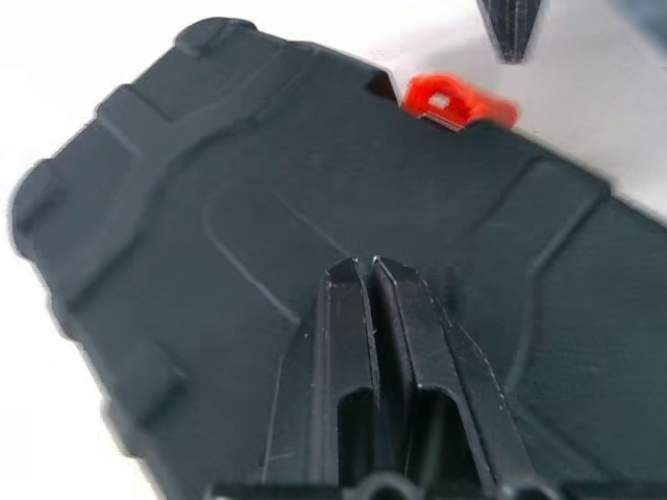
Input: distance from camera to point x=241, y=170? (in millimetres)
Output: Depth: 136 millimetres.
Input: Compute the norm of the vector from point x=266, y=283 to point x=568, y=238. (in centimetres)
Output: It's about 7.7 centimetres.
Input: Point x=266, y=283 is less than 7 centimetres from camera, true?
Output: No.
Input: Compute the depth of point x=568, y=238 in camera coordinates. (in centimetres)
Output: Roughly 9.9 centimetres from the viewpoint.
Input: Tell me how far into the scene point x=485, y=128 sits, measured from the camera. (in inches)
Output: The camera is 4.7 inches from point x=485, y=128.
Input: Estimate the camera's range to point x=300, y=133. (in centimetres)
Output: Roughly 13.7 centimetres from the viewpoint.
